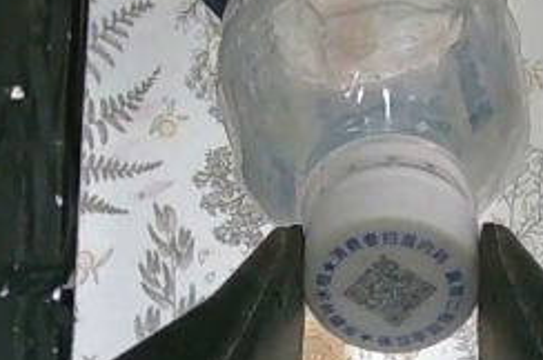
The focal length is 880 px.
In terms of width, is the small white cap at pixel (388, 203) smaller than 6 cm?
yes
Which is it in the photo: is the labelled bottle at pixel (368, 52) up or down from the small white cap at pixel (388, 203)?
up
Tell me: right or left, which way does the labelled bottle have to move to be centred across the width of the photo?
left
